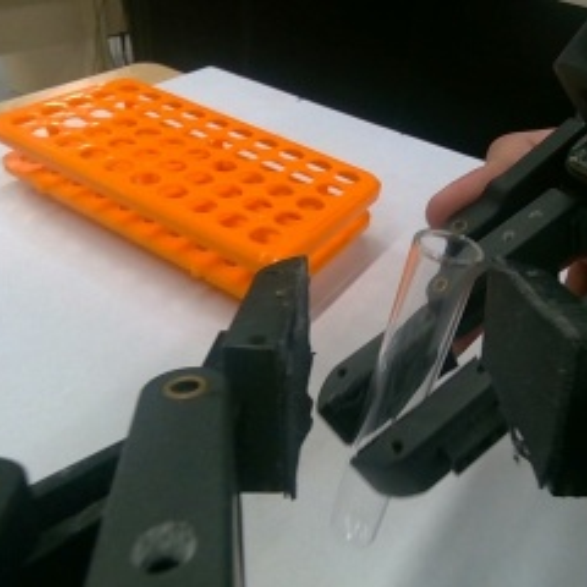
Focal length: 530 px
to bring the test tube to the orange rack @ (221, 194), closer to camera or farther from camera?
farther
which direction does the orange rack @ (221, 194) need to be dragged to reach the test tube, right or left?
right
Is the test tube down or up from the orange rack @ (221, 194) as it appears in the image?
down
